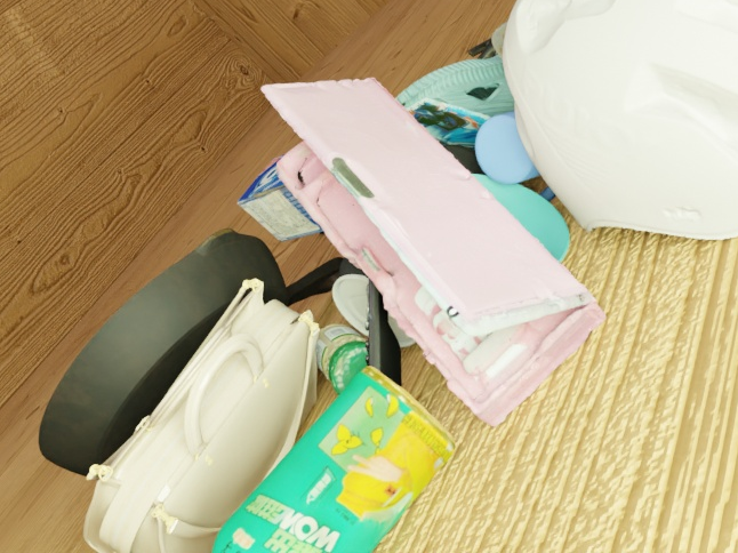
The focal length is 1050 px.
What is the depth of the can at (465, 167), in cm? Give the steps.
Edges: (333, 161), (480, 339)
True size ≈ 17.0 cm
Apparent size = √((480 - 333)² + (339 - 161)²) = 231 px
Depth = focal length × true size / apparent size = 1050 × 17.0 / 231 = 77.3 cm
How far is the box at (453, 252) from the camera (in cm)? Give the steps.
Edges: (266, 85), (548, 377)
True size ≈ 23.0 cm
Apparent size = √((548 - 266)² + (377 - 85)²) = 406 px
Depth = focal length × true size / apparent size = 1050 × 23.0 / 406 = 59.5 cm
